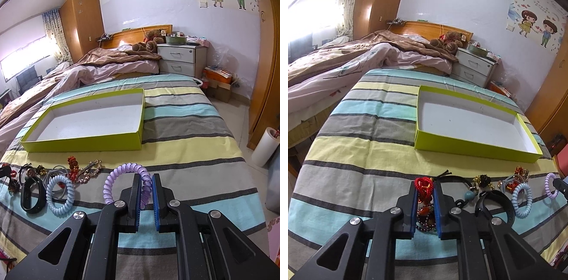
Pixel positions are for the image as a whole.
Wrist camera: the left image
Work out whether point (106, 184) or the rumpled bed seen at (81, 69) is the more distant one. The rumpled bed seen at (81, 69)
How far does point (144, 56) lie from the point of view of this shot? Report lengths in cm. 108 centimeters
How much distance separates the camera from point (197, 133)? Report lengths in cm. 20 centimeters
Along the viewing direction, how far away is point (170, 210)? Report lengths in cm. 7 centimeters
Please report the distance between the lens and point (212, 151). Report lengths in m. 0.17 meters
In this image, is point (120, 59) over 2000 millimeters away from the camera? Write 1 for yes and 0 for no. 0
